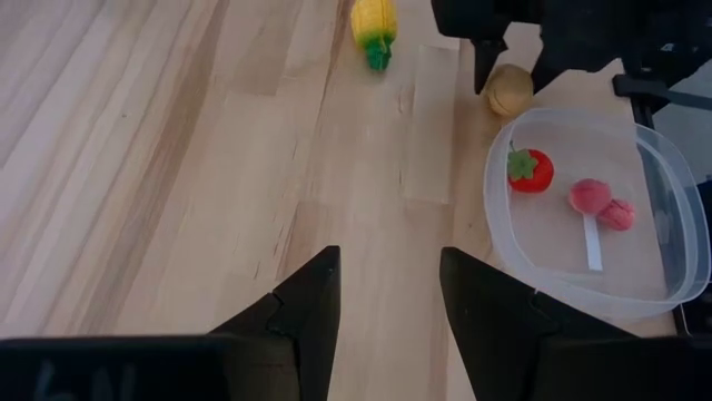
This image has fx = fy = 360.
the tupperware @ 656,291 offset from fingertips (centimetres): right: 25.4 / down: 12.5 / forward: 17.6
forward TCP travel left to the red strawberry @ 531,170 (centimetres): 20.9
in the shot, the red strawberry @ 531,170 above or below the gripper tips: above
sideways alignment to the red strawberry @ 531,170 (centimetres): right: 14.0
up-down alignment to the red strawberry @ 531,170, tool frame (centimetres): down: 2.4
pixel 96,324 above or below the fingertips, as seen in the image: below
